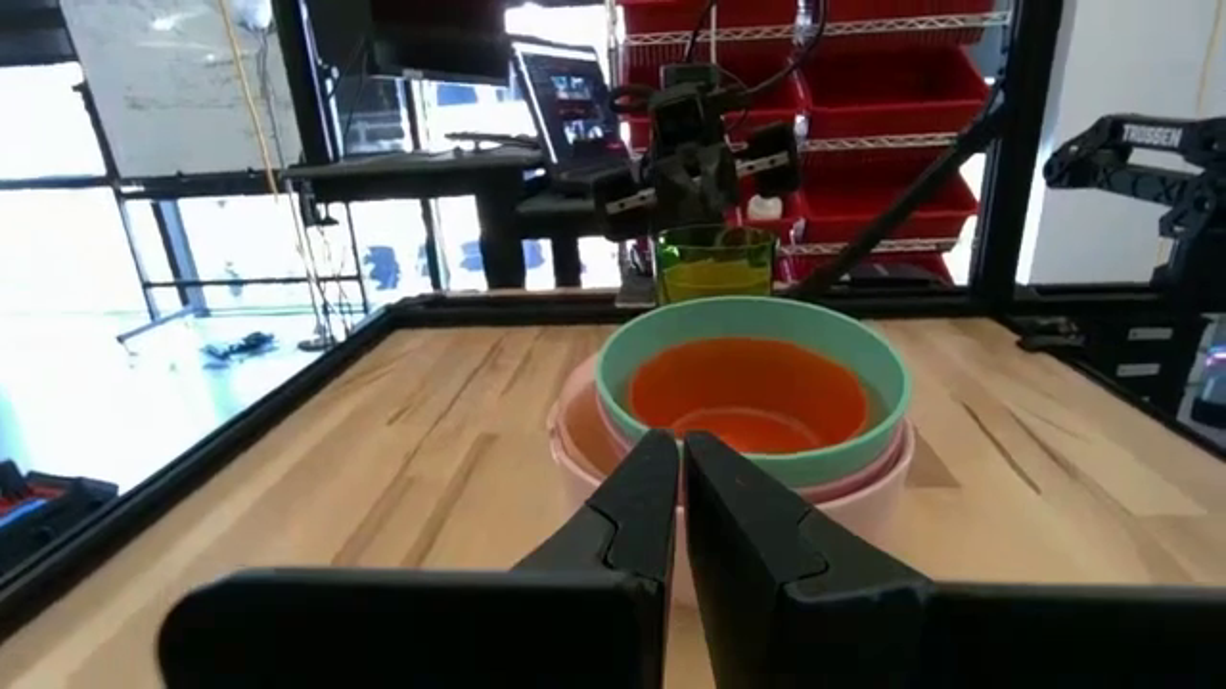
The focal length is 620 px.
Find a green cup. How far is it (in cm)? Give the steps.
Position in the image: (713, 257)
Opposite edges: (656, 266), (775, 257)
Size in pixels = √((775 − 656)² + (266 − 257)²) = 119 px
Physical size ≈ 9.6 cm
Depth = focal length × physical size / size in pixels = 620 × 9.6 / 119 = 50.0 cm
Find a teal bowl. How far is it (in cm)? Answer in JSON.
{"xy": [801, 324], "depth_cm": 35.7}
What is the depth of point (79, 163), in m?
3.222
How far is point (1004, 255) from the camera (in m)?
0.739
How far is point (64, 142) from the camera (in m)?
3.187
